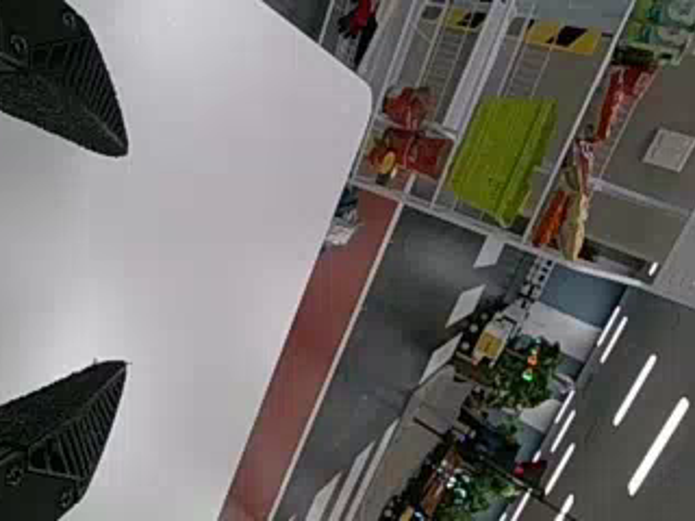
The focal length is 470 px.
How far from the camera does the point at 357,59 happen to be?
5.554 ft

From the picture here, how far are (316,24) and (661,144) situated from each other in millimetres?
1308

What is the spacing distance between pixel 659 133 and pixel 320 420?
2.899m

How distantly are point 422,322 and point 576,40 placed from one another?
146.63 inches

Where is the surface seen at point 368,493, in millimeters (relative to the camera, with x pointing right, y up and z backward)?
(280, -3305, -6688)

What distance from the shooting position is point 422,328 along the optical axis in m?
5.418

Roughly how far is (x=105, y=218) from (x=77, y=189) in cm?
2.9

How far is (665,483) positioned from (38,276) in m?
6.084

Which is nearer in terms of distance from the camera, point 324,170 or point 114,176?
point 114,176

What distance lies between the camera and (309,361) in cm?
321.7

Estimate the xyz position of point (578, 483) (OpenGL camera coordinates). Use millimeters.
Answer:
(3552, -3443, -7558)

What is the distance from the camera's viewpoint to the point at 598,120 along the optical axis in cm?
128.0

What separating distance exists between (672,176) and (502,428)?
884.4 centimetres

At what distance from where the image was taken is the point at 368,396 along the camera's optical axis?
4648 millimetres

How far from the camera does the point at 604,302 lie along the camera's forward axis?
35.227 ft

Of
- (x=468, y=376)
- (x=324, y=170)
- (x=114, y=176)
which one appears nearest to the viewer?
(x=114, y=176)

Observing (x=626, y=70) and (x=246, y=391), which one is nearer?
(x=246, y=391)

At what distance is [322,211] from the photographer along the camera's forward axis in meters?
0.526

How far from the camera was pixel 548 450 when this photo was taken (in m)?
9.521

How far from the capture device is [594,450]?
7769 mm

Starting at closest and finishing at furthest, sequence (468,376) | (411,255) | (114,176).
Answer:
1. (114,176)
2. (411,255)
3. (468,376)

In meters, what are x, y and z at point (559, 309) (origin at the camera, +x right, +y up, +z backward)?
(4.765, -1.108, -11.079)

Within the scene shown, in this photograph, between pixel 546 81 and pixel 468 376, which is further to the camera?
pixel 468 376
